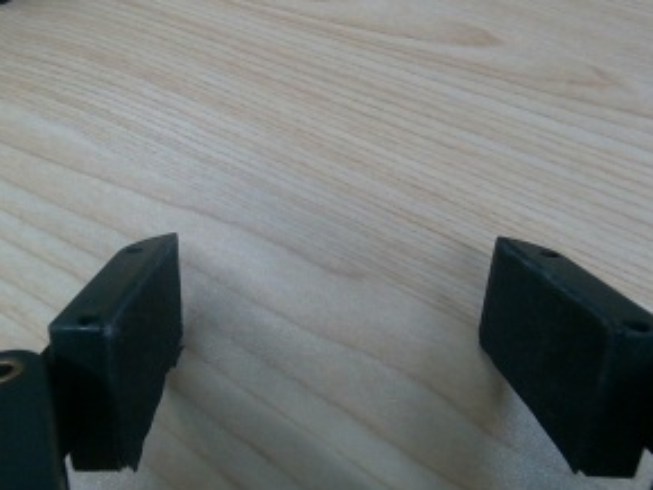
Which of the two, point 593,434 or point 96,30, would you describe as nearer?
point 593,434

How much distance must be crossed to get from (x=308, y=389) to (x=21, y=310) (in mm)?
65

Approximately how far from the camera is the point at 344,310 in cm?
10.8

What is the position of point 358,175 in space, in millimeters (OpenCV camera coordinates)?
(8, -18, 127)

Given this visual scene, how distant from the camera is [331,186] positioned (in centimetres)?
12.5

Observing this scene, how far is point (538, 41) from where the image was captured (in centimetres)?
15.7

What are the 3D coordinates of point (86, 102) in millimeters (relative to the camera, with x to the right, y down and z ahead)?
(-68, -40, 134)

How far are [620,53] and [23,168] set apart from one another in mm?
175

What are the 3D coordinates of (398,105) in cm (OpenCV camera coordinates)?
(2.0, -3.9, 14.0)

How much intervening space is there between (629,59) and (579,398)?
0.13 metres

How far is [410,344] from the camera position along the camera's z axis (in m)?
0.11

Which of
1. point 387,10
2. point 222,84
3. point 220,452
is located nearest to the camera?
point 220,452

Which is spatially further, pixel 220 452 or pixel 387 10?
pixel 387 10

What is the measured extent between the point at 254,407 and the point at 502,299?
0.05 metres

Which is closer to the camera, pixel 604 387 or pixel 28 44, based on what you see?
pixel 604 387

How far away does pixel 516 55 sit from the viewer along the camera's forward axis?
154 mm

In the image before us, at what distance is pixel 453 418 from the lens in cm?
9.9

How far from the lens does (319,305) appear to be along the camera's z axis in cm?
10.8

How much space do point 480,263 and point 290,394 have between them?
0.05 metres

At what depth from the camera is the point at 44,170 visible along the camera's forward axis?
0.399 feet

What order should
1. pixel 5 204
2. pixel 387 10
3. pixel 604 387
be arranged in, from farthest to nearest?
pixel 387 10 → pixel 5 204 → pixel 604 387

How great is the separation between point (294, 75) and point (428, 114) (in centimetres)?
4.0

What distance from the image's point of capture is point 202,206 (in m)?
0.12
